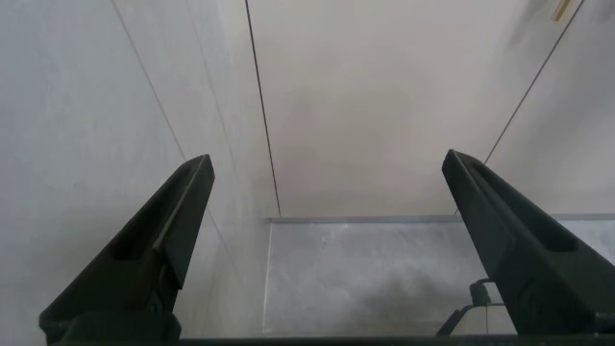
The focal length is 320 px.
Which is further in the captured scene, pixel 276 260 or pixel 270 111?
pixel 276 260

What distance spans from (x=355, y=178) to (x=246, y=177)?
22.1 cm

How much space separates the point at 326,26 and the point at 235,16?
0.121 meters

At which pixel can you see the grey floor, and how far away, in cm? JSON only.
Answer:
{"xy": [365, 279], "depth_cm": 75.0}

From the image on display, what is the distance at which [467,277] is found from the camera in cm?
75.8

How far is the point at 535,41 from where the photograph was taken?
447 millimetres

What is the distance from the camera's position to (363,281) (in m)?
0.746

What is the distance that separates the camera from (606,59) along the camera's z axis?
0.466 meters

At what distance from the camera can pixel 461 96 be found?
0.508 m

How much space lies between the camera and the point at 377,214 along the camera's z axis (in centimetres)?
72.9

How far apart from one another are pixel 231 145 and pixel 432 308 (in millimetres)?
582

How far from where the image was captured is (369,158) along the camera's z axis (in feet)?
1.957

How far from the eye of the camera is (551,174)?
2.159 feet

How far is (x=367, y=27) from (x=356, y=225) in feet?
1.753

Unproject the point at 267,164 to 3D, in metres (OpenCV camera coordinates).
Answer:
(-0.073, -0.024, 0.597)

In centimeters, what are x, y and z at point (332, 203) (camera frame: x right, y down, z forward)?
(5.8, 5.7, 69.3)

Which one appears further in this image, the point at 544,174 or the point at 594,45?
the point at 544,174

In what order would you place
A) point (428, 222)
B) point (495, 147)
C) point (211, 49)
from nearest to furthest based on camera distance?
point (211, 49), point (495, 147), point (428, 222)
